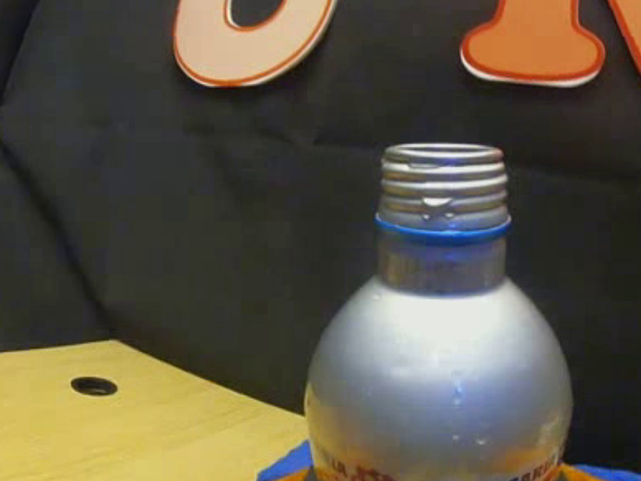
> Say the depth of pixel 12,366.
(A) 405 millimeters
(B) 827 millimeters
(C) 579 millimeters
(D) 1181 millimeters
C
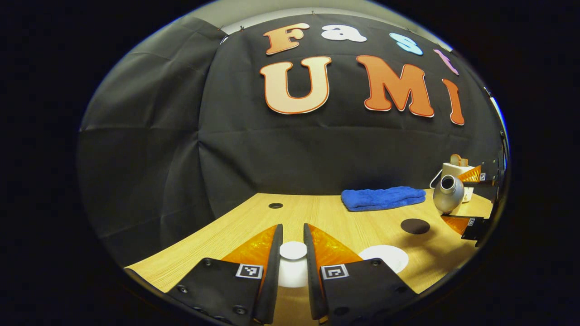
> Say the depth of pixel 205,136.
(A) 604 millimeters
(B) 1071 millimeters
A
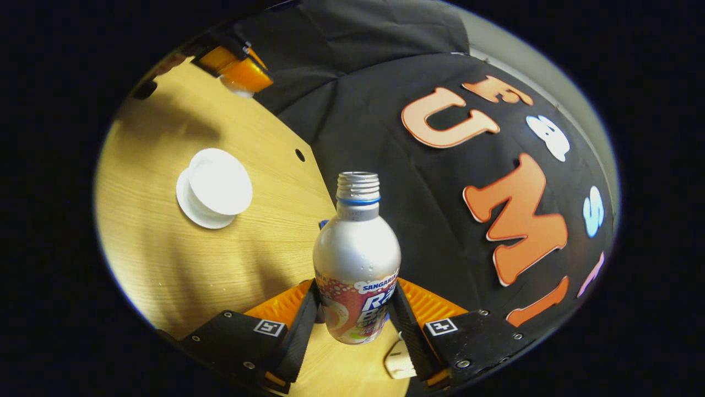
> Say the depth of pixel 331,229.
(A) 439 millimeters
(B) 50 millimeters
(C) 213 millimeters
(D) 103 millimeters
D
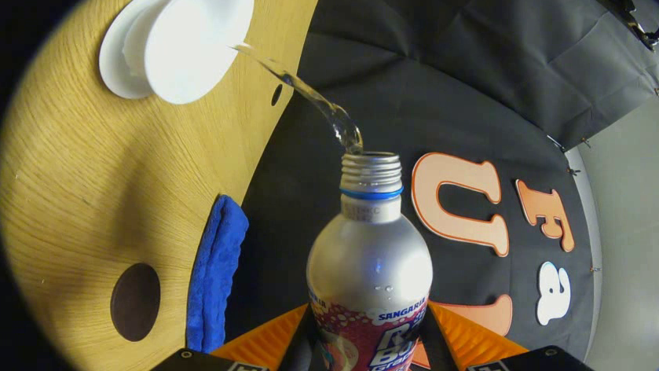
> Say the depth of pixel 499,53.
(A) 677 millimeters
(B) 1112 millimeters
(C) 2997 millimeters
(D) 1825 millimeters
A
